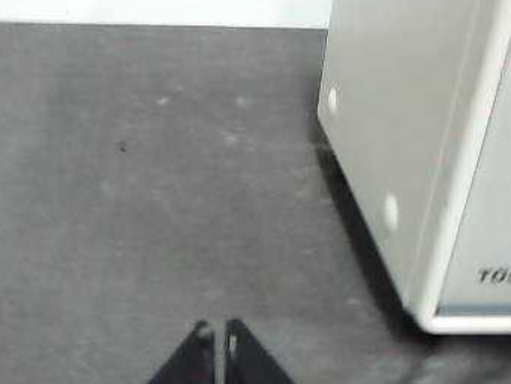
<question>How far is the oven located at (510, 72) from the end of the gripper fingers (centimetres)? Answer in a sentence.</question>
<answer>Right now, the oven located at (510, 72) is 15.6 cm from the gripper tips.</answer>
